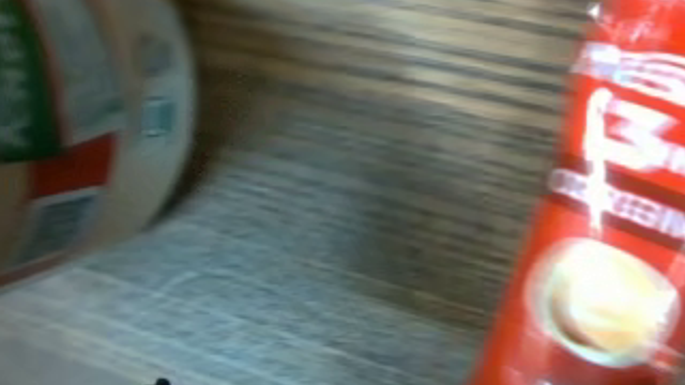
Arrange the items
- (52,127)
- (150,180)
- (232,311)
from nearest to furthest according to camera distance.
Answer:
1. (52,127)
2. (150,180)
3. (232,311)

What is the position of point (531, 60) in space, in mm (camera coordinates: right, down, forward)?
(31, -21, 109)

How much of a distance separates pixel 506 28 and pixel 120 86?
0.059 m

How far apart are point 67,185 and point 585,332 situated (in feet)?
0.241

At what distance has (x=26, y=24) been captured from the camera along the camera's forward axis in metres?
0.086

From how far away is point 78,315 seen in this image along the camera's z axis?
0.482 feet

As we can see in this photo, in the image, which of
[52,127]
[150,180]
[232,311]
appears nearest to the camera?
[52,127]

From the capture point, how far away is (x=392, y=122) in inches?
4.65

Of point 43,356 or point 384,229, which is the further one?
point 43,356

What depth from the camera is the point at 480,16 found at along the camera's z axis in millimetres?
110

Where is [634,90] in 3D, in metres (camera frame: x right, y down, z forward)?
(0.041, -0.014, 0.093)

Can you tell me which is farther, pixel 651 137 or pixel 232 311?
pixel 232 311

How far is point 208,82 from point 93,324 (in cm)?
5.6

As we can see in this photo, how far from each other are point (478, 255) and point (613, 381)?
0.099 feet

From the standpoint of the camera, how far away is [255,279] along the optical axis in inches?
5.19

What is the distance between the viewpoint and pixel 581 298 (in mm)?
97

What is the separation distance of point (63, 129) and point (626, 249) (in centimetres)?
7.7

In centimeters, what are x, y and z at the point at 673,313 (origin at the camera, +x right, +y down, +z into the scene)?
(4.6, 1.7, 9.4)

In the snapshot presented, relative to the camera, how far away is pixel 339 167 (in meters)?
0.123

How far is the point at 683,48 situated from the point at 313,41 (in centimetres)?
6.0

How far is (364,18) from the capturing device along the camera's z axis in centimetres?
11.7

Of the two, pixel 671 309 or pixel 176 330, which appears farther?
pixel 176 330

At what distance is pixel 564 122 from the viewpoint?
0.109 metres
